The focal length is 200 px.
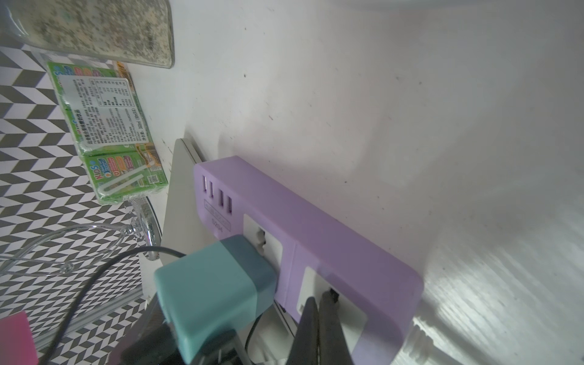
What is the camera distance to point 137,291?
0.82 meters

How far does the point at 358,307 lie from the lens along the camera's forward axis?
0.08 meters

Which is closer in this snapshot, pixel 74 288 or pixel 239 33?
pixel 239 33

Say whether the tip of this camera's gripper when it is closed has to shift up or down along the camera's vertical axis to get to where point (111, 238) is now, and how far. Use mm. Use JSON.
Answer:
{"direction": "down", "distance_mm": 80}

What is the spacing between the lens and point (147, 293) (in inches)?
28.26

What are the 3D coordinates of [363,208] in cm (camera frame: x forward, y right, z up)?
(10.5, 3.1, -1.0)

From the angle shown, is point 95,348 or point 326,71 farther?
point 95,348

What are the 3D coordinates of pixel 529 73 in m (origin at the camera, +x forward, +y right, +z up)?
(0.061, 0.067, 0.032)

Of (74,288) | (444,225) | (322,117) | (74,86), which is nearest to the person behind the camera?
(444,225)

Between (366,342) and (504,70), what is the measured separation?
100 mm

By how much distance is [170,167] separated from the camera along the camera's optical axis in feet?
0.85

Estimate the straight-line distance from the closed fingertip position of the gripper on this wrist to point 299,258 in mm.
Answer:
21

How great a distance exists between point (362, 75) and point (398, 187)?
49 millimetres

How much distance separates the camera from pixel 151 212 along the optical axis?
35.8cm

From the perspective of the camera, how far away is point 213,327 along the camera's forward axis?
0.290ft

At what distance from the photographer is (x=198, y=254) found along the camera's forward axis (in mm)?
109

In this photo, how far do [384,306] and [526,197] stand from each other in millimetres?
59

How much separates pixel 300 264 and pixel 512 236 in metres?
0.08

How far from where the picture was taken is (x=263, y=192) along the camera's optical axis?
127 mm

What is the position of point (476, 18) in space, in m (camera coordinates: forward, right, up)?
(0.065, 0.055, 0.051)

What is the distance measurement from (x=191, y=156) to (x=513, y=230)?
22.4 centimetres

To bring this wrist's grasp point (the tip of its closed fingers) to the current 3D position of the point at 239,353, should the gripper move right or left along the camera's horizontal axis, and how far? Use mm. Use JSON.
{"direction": "left", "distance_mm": 38}

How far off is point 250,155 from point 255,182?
0.087 feet

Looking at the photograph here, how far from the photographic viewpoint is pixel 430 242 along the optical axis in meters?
0.09

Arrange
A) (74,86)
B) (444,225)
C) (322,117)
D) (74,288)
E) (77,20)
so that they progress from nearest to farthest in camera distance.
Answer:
(444,225)
(322,117)
(77,20)
(74,86)
(74,288)

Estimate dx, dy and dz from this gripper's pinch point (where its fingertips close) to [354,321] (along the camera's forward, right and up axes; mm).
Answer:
(-12, 15, 1)

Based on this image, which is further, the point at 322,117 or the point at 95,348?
the point at 95,348
